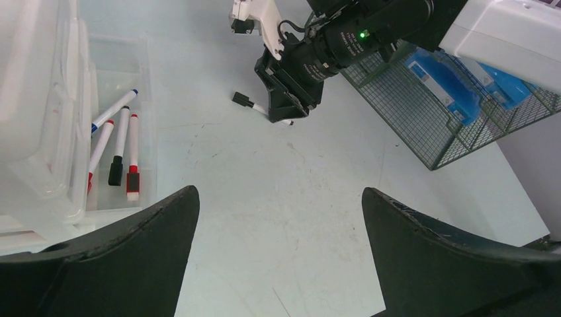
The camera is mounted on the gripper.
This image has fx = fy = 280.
Does the spot at (210, 129) or the spot at (73, 128) sit farther from the camera? Reply in plain English. -> The spot at (210, 129) is further.
how far the marker seen at (254, 105) from the spot at (266, 263)
Reply in plain English. -> ~23.6 cm
How far off is the marker seen at (254, 105) from whoever took this picture? Reply in plain English. -> Looks like 44.8 cm.
what is distance of the spot at (266, 263) to the camera
Reply in plain English. -> Estimated at 36.1 cm.
Work out which of the spot at (454, 185) and the spot at (328, 236) is closer to the camera. Reply in plain English. -> That would be the spot at (328, 236).
